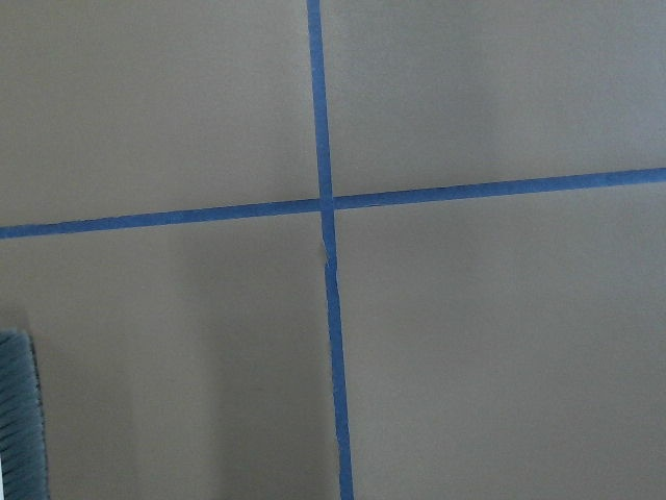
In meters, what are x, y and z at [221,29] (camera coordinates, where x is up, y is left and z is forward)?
(0.169, 0.088, 0.372)

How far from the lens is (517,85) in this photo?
355 millimetres

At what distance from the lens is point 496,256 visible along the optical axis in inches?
13.91

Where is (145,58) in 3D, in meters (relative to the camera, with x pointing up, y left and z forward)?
(0.148, 0.148, 0.376)

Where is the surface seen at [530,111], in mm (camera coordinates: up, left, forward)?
(100, -144, 354)

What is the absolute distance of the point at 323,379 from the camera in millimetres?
360

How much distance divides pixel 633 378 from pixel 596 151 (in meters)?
0.166

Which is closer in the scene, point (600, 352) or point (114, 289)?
point (600, 352)

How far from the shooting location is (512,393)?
35.0 cm

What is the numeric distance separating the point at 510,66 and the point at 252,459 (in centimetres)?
35.1

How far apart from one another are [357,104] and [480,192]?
113 mm

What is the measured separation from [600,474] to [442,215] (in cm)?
21.8

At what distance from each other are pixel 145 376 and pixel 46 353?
82mm

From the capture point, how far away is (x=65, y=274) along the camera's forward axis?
1.238 ft

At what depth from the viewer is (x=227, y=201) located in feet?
1.211

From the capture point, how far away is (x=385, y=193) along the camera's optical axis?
0.360 meters

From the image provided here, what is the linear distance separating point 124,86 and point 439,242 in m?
0.272

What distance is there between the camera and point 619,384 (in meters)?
0.345

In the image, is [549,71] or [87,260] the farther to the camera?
[87,260]

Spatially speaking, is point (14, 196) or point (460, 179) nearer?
point (460, 179)

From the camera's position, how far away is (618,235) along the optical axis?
34.8 centimetres
